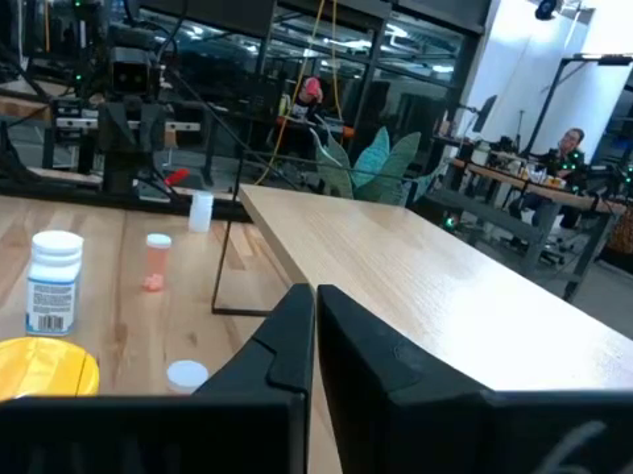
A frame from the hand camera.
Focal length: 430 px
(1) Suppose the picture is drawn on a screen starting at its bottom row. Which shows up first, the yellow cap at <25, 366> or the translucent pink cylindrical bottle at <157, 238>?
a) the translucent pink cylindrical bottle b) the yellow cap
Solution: b)
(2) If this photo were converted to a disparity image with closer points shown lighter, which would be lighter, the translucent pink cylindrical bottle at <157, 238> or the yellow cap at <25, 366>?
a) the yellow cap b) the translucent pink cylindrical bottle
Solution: a)
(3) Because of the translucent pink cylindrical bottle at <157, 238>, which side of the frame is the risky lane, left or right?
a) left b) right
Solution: a)
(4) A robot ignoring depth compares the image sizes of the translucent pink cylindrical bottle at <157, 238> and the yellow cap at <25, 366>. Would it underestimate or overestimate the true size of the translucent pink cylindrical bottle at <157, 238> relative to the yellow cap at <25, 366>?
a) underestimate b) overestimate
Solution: a)
